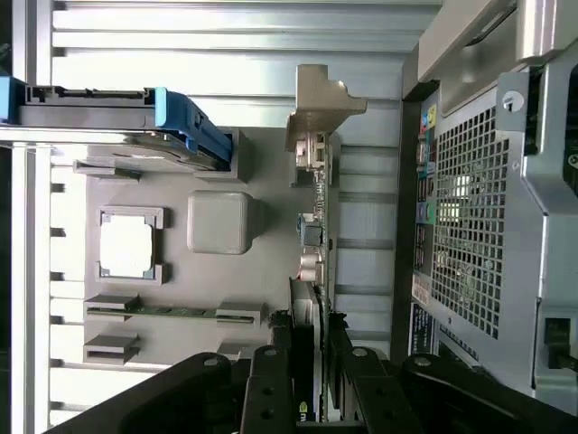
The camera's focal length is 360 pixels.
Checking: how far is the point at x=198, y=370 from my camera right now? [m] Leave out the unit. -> 0.095
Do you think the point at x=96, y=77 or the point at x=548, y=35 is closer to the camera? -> point at x=548, y=35
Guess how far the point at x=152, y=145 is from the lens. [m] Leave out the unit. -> 0.168
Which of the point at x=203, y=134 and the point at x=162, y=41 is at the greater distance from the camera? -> point at x=162, y=41
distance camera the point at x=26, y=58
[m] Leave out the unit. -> 0.308
